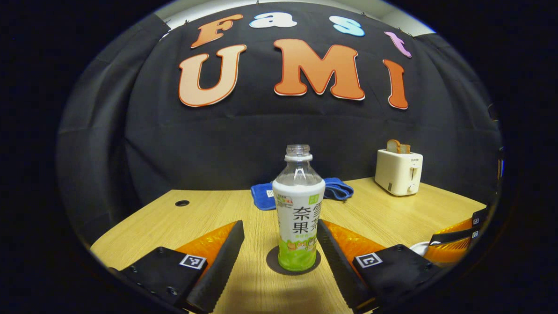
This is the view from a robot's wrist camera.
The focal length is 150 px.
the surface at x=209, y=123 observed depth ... 50.9cm
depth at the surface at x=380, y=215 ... 35.4cm
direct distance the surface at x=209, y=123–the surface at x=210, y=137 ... 6.1cm
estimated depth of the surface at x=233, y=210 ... 44.0cm
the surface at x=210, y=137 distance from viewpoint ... 52.3cm
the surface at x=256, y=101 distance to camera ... 50.3cm
